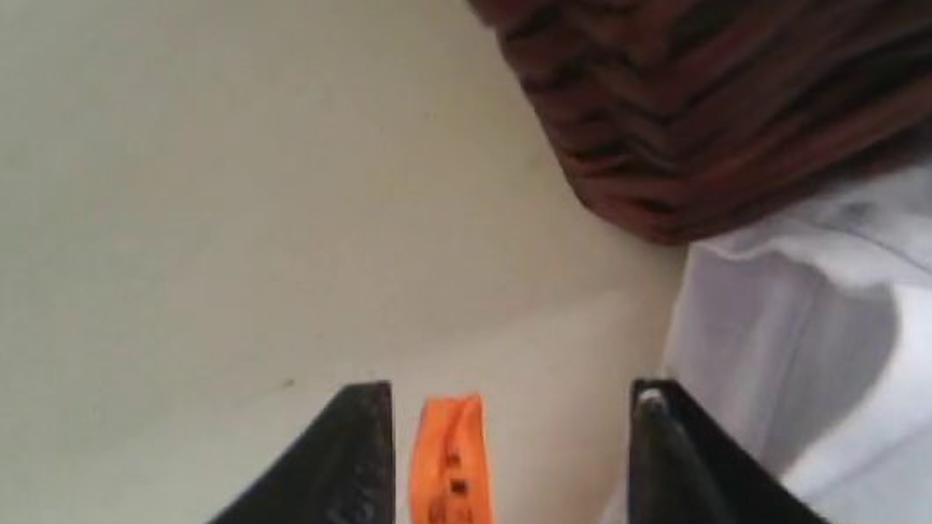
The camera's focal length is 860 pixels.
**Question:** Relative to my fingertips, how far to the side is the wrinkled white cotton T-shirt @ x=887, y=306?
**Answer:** Right by 59mm.

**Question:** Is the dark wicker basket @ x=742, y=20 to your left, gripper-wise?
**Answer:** Nope.

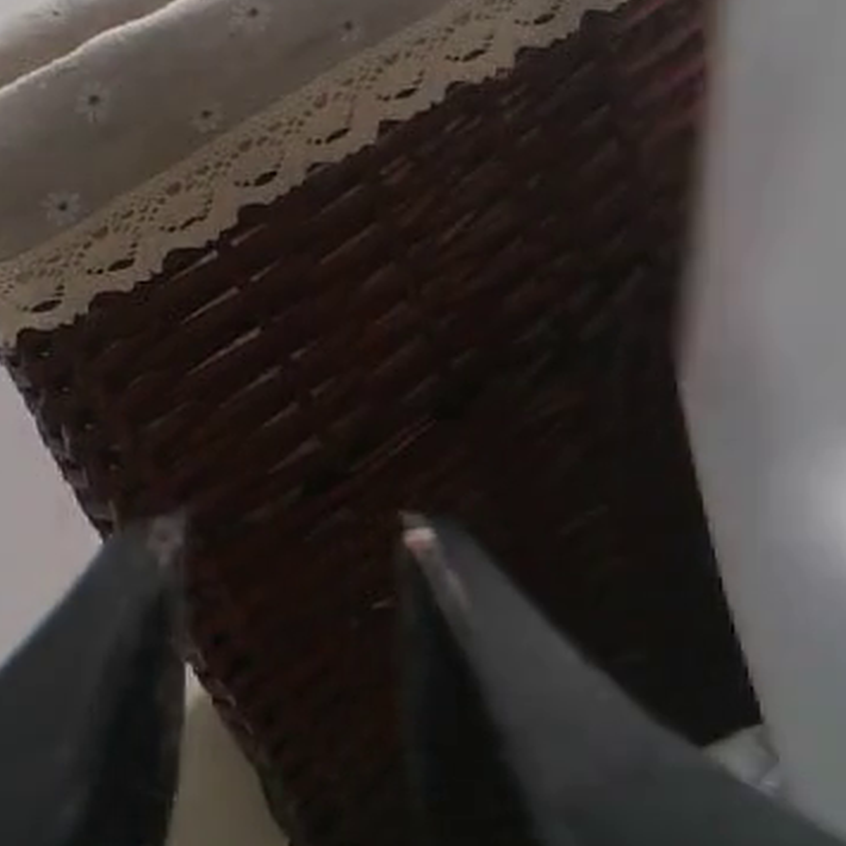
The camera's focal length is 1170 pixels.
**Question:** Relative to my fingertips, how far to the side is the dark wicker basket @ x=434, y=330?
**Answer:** Right by 47mm.

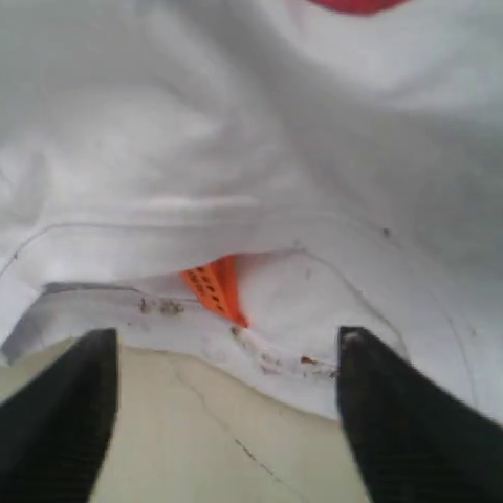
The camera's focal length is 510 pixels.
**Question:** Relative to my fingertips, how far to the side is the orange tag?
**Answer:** Left by 4mm.

